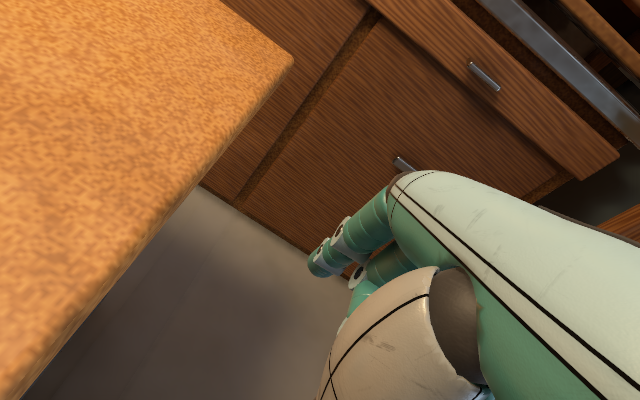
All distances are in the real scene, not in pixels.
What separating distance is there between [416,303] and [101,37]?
0.458 metres

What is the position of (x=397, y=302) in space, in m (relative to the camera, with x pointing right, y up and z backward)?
(0.018, -0.024, -0.088)

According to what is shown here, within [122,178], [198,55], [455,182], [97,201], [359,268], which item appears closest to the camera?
[455,182]

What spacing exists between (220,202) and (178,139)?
1.352 m

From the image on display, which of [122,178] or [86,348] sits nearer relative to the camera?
[122,178]

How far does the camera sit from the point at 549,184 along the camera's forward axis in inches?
50.85

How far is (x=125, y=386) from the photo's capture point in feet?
3.576

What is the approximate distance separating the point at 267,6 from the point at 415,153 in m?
0.673

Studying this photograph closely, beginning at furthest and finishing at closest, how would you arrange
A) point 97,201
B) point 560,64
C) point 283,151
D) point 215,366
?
point 283,151 → point 215,366 → point 560,64 → point 97,201

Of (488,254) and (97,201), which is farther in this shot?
(97,201)

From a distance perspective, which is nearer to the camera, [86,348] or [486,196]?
[486,196]

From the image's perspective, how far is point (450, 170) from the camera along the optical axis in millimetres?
1313

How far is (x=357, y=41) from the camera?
1146mm

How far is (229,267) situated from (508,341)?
153.4 cm

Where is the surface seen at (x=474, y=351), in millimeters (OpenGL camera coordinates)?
(32, -32, -78)

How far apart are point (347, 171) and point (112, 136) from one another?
1117mm

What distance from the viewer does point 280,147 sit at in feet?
4.758

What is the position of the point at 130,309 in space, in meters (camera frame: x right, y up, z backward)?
(-0.622, -0.359, -1.219)

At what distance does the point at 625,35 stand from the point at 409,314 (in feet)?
6.019

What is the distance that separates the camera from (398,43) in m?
1.097

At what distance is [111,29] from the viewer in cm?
42.1

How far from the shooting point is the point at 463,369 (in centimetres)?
8.0

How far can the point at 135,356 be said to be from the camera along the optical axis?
114.9 centimetres
